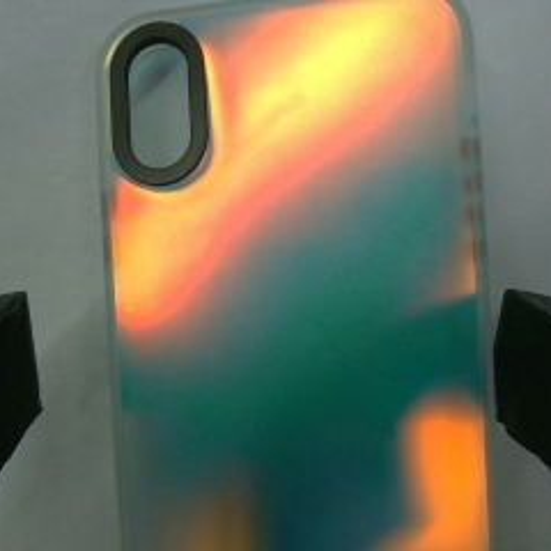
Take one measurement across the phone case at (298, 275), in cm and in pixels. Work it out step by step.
Actual span ≈ 8.0 cm
Endpoints: (105, 278), (482, 274)
Span in pixels = √((482 − 105)² + (278 − 274)²) = 377 px
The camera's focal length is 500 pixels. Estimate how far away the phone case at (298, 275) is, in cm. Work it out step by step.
Depth = focal length × actual span / span in pixels = 500 × 8.0 / 377 = 10.6 cm
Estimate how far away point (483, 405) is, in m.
0.090
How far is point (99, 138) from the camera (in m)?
0.112
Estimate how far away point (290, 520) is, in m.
0.092
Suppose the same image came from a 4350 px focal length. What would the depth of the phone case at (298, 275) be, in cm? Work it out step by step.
Depth = focal length × actual span / span in pixels = 4350 × 8.0 / 377 = 92.3 cm
